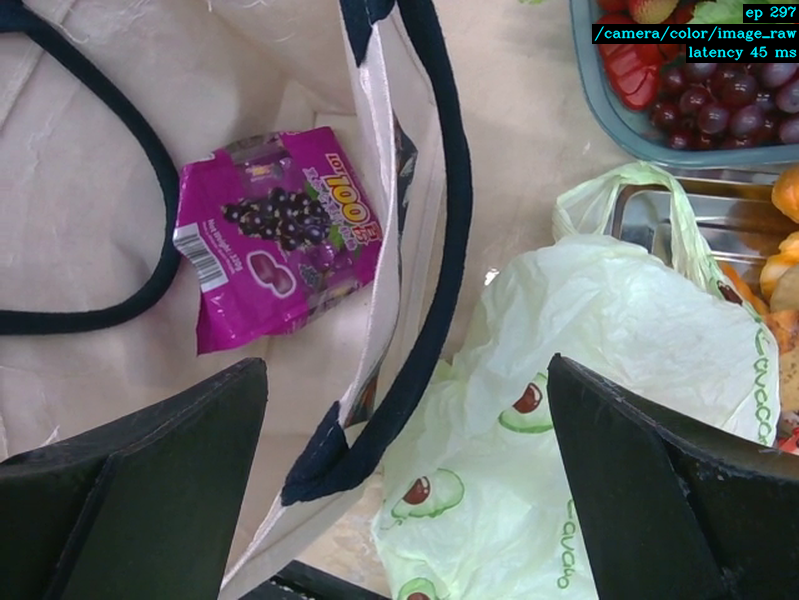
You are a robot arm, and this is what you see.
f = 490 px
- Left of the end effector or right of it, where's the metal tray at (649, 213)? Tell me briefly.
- Looks like right.
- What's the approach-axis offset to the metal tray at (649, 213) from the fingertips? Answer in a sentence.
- It's 9.0 inches.
